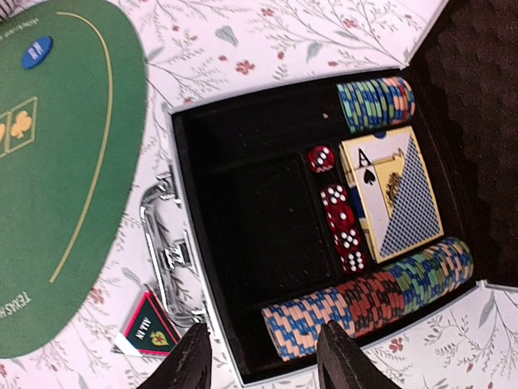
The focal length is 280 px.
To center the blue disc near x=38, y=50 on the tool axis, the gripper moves 272mm to the left and 147mm up.
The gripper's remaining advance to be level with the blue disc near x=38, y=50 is 221mm.
